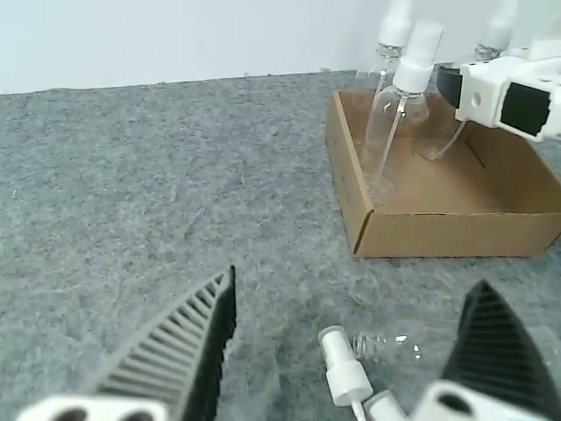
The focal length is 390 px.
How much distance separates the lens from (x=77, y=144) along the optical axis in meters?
0.42

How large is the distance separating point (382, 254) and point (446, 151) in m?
0.19

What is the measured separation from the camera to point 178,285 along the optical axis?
31.2 cm

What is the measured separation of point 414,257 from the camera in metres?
0.33

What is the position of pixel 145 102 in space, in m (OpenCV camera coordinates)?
(-0.164, -0.137, 0.487)

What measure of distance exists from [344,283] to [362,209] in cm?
6.2

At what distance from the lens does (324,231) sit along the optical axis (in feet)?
1.16

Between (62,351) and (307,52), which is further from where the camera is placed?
(307,52)

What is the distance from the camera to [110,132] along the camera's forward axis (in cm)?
44.2

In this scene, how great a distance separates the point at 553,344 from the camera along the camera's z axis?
0.922ft

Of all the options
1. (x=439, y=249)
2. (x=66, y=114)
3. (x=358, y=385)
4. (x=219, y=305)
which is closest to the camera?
(x=219, y=305)

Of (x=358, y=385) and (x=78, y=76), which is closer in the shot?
(x=358, y=385)

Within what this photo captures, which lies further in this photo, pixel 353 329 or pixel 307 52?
pixel 307 52

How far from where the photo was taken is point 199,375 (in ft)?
0.28

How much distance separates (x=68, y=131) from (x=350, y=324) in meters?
0.36

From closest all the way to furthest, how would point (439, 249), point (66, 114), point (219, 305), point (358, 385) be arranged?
1. point (219, 305)
2. point (358, 385)
3. point (439, 249)
4. point (66, 114)

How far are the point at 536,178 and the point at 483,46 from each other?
0.421 ft

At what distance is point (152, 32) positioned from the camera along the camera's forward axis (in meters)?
0.51

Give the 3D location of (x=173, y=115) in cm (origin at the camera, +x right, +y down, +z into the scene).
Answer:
(-12.6, -11.7, 47.0)

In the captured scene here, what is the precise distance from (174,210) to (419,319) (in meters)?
0.23

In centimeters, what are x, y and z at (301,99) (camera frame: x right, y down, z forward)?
(2.8, -14.7, 50.6)

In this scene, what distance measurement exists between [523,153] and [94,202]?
400 mm

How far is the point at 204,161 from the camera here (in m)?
0.42
